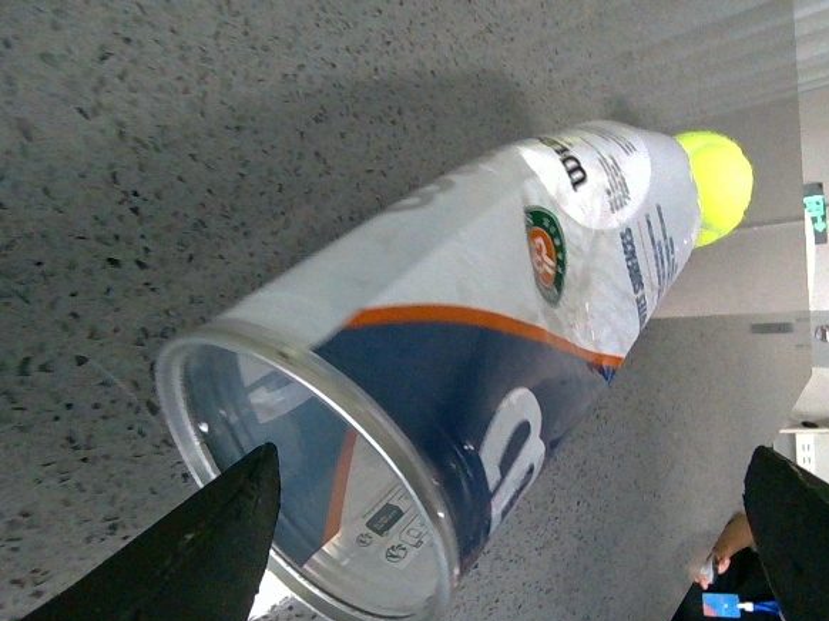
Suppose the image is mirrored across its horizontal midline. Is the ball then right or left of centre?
right

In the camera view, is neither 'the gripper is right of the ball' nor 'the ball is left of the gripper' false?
no

